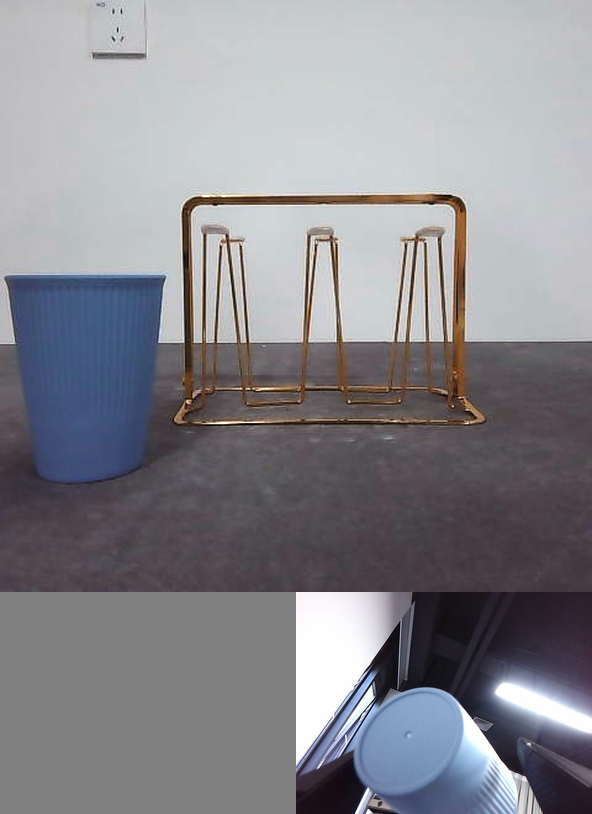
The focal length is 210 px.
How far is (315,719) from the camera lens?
132.7 cm

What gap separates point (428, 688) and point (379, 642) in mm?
1785

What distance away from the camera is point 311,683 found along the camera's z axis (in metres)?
1.139

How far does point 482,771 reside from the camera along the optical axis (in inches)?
3.67

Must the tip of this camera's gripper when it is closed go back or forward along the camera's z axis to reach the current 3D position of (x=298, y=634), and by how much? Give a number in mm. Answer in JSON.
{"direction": "forward", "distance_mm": 763}

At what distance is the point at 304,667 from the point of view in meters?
1.029

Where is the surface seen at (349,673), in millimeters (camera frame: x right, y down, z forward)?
(-685, -207, 1466)

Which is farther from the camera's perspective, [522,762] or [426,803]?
[522,762]

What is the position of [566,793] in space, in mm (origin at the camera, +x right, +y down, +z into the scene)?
(46, 35, 81)

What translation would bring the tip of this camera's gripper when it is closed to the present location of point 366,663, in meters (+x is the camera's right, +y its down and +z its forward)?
(-0.638, -0.339, 1.530)

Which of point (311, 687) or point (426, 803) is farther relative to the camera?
point (311, 687)

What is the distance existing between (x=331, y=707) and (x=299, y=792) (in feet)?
5.190

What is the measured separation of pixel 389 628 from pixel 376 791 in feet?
6.212

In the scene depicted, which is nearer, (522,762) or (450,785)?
(450,785)

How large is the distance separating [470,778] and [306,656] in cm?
117.4

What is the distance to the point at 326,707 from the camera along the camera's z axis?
1.394m

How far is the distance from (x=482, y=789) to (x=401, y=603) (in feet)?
6.526

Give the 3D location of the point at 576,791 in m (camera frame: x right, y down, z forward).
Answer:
(0.047, 0.032, 0.076)

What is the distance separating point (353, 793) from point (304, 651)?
3.676ft

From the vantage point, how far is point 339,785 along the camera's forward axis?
8.6cm

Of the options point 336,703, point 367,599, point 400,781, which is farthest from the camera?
point 336,703

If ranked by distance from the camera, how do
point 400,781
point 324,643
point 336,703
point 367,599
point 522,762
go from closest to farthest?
point 400,781, point 522,762, point 324,643, point 367,599, point 336,703

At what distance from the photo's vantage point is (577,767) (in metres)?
0.091

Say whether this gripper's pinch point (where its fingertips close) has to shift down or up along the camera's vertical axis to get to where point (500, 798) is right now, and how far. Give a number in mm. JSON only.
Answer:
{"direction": "down", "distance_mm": 18}

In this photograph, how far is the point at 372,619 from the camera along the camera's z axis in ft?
4.783

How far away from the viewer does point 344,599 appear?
109.9cm

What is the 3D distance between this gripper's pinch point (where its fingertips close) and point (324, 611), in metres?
1.137
